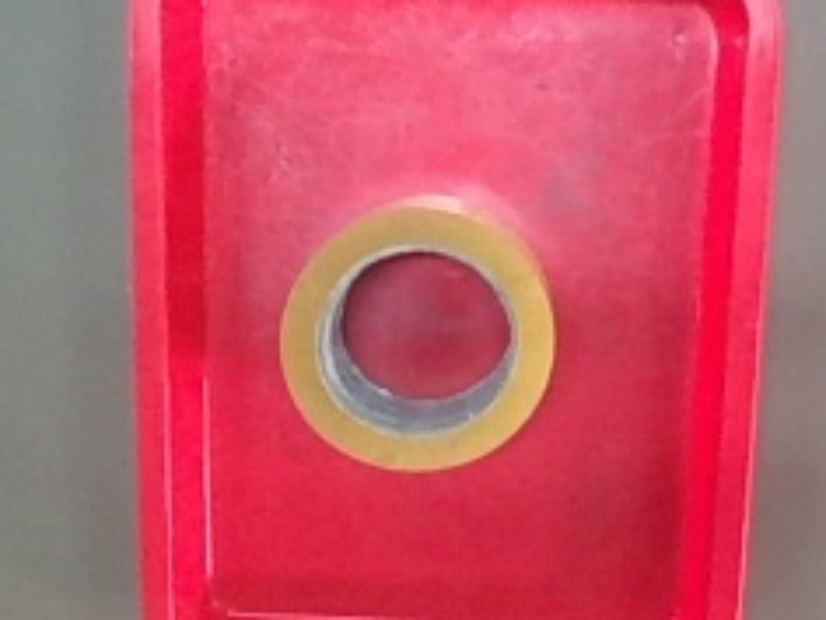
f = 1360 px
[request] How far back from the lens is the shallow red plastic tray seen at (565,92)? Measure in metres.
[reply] 0.581 metres
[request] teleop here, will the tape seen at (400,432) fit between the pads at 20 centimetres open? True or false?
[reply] true
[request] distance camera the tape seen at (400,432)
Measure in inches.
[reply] 22.2 inches
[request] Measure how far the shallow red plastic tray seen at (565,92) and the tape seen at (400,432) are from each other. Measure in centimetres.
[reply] 16.0 centimetres
